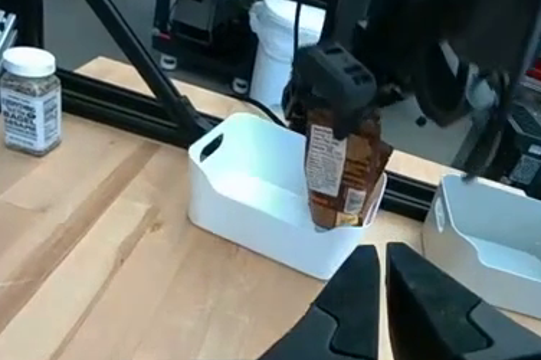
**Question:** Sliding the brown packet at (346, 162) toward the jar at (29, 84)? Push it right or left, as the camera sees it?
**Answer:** left

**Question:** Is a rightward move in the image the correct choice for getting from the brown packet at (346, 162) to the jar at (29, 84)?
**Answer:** no

